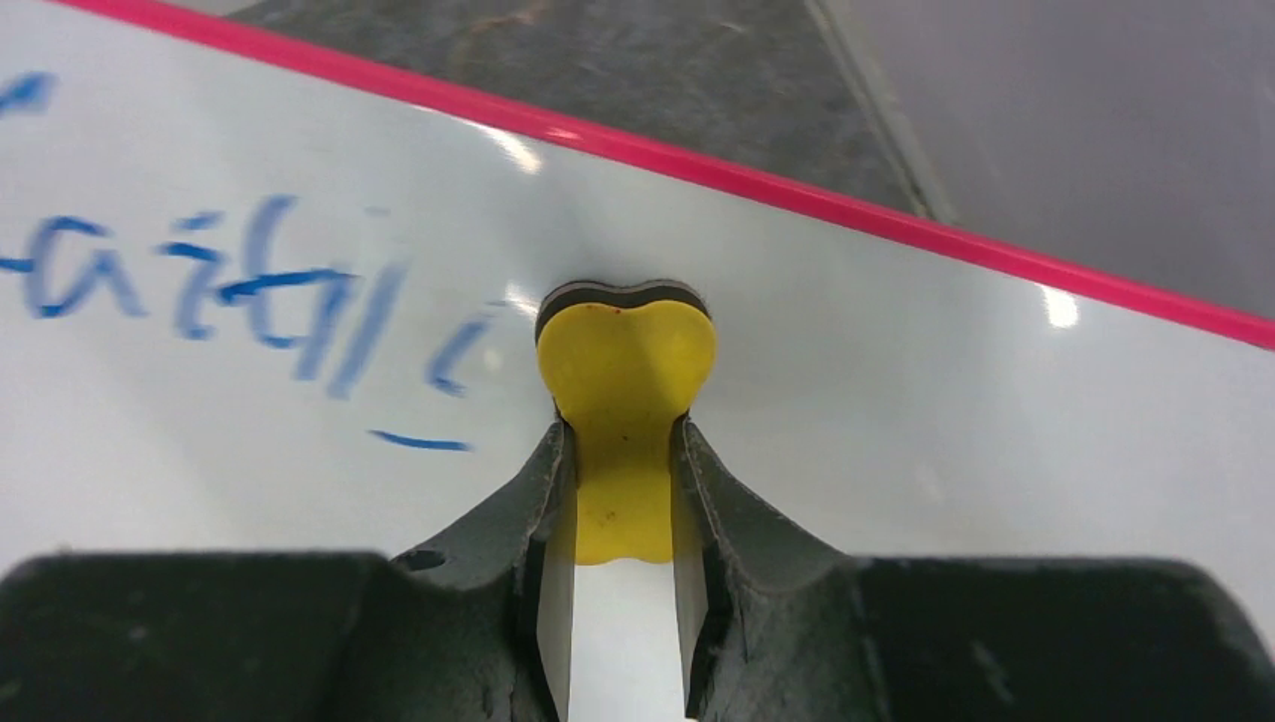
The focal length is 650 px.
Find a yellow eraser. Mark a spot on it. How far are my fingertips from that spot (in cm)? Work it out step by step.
Where the fingertips would meet: pixel (627, 436), depth ~ 15.0 cm
Yellow eraser: pixel (626, 339), depth ~ 14.0 cm
Ahead = object depth - fingertip depth = 14.0 - 15.0 = -1.0 cm
Right of the fingertips ~ 0.0 cm
Down from the fingertips ~ -2.2 cm
Straight-line distance = sqrt(ahead**2 + right**2 + down**2) = sqrt((-1.0)**2 + 0.0**2 + (-2.2)**2) = 2.4 cm
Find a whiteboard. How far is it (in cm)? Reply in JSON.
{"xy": [289, 241], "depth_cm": 16.8}
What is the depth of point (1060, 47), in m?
0.297
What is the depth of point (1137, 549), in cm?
18.4
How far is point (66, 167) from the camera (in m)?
0.158
